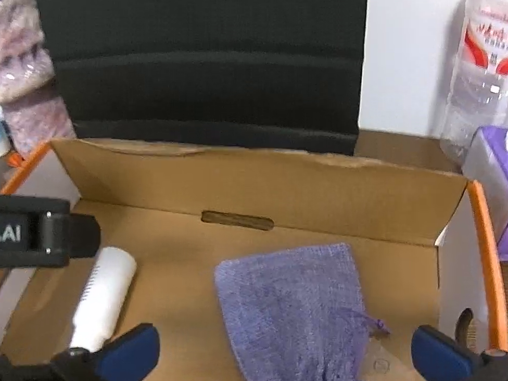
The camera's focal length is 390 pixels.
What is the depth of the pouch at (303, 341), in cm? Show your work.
Physical size ≈ 9.3 cm
Edges: (235, 359), (381, 321)
Apparent size = √((381 − 235)² + (359 − 321)²) = 151 px
Depth = focal length × physical size ÷ apparent size = 390 × 9.3 ÷ 151 = 24.0 cm
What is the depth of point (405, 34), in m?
0.315
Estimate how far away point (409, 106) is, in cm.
37.4
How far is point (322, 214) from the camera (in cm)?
28.0
